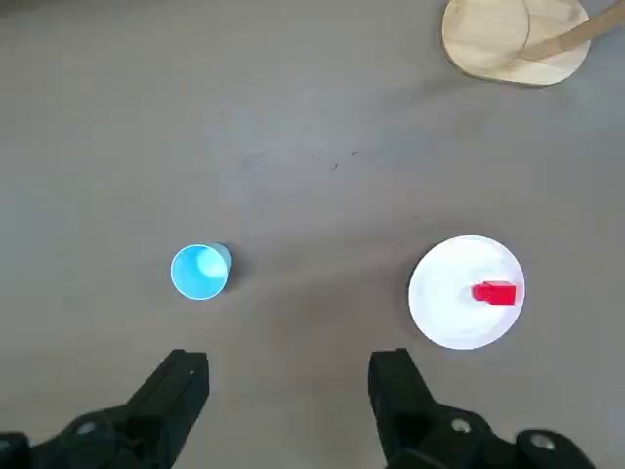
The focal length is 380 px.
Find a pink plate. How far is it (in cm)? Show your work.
Position in the image: (448, 313)
Edge pixels: (407, 292), (524, 292)
Apparent size = 524 - 407 = 117 px
Actual size ≈ 18.8 cm
Distance from the camera = focal length * actual size / apparent size = 380 * 18.8 / 117 = 61.1 cm
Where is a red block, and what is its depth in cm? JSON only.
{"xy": [495, 292], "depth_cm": 57.4}
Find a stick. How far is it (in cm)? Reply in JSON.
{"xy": [576, 35], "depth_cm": 52.1}
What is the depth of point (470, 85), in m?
0.560
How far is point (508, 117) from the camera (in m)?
0.568
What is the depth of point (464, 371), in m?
0.625
